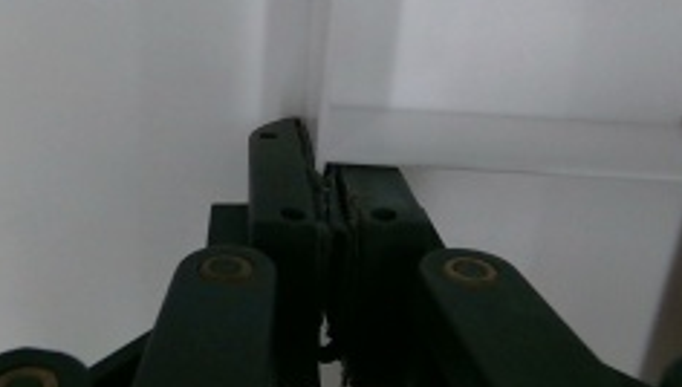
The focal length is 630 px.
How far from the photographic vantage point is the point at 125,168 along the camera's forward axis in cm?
15.6

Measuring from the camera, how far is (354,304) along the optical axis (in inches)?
3.34

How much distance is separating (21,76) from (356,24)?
0.083 meters

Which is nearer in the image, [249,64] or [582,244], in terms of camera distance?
[249,64]

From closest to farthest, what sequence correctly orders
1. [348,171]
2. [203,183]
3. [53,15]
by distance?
1. [348,171]
2. [53,15]
3. [203,183]

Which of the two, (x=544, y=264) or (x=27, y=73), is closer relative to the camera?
(x=27, y=73)

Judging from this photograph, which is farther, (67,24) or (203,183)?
(203,183)

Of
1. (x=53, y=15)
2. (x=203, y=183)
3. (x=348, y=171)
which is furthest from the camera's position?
(x=203, y=183)

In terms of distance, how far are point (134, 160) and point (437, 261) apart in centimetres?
10.2

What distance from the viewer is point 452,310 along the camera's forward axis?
0.069 m

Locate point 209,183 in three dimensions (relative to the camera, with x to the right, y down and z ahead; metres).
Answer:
(-0.034, -0.003, 0.161)

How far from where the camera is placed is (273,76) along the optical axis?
154 millimetres

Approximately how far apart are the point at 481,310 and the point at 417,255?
0.051ft

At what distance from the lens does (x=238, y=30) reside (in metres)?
0.149

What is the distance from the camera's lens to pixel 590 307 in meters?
0.186

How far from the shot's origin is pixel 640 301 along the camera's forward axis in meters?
0.186

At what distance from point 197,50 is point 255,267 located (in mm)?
90

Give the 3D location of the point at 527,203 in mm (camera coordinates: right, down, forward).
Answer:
(47, 2, 170)

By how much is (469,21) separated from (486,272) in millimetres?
96

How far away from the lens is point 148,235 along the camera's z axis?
0.537 ft

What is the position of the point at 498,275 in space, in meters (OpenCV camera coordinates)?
(0.018, 0.009, 0.076)

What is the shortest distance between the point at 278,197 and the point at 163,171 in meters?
0.079

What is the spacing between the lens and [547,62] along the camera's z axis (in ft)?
0.533
